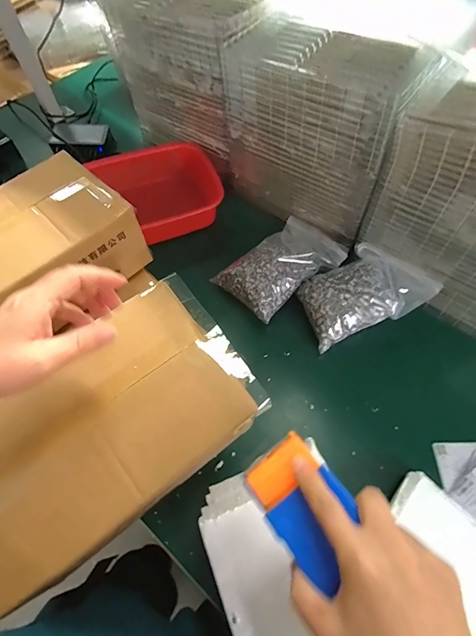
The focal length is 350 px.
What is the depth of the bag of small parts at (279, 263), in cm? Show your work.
Endpoints: (211, 282), (347, 249)
Real size ≈ 25.1 cm
Size in the image = √((347 − 211)² + (282 − 249)²) = 140 px
Distance = focal length × real size ÷ size in the image = 350 × 25.1 ÷ 140 = 62.8 cm
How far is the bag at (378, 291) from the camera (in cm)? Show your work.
Endpoints: (317, 342), (442, 285)
Real size ≈ 23.3 cm
Size in the image = √((442 − 317)² + (342 − 285)²) = 137 px
Distance = focal length × real size ÷ size in the image = 350 × 23.3 ÷ 137 = 59.5 cm
